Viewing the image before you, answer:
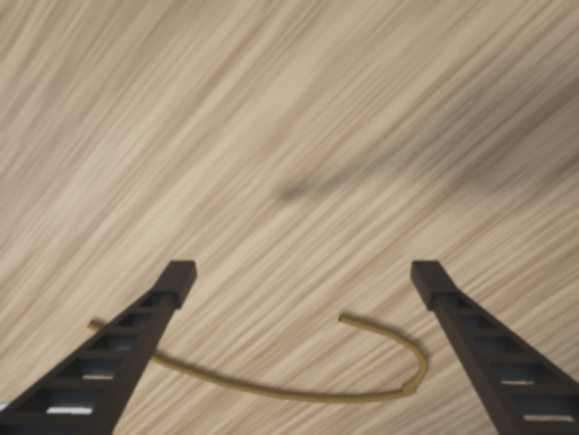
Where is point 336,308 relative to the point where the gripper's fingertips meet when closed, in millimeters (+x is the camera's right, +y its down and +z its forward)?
(23, 34, 70)

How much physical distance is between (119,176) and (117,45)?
0.06 m

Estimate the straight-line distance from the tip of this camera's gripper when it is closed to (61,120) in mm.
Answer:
134

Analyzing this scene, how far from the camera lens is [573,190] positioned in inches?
7.03

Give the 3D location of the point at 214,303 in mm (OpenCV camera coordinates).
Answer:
(-44, 50, 204)

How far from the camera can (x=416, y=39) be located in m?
0.15

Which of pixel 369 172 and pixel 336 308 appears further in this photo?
pixel 336 308

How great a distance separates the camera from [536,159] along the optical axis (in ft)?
0.57

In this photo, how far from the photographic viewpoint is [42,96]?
0.529ft

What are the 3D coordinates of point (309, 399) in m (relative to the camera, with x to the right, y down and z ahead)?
(0.013, 0.117, 0.226)

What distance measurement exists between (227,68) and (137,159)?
63 mm

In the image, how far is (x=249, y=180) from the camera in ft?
0.58

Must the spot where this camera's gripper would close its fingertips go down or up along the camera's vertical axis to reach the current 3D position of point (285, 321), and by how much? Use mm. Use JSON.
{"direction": "down", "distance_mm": 42}

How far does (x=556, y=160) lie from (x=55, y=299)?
280 millimetres

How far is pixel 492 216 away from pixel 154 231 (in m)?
0.18

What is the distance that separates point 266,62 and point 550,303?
0.21m

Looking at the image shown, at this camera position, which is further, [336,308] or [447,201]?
[336,308]

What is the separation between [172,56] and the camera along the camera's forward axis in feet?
0.51

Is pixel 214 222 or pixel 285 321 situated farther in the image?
pixel 285 321

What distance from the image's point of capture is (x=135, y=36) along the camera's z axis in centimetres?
15.2

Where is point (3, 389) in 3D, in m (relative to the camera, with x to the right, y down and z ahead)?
(-0.187, 0.112, 0.229)

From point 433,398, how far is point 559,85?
19.7 centimetres

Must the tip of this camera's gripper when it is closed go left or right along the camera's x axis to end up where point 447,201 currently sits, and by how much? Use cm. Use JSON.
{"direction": "right", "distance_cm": 7.7}

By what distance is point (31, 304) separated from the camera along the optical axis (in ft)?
0.67

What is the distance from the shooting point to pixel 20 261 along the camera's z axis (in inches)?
7.61
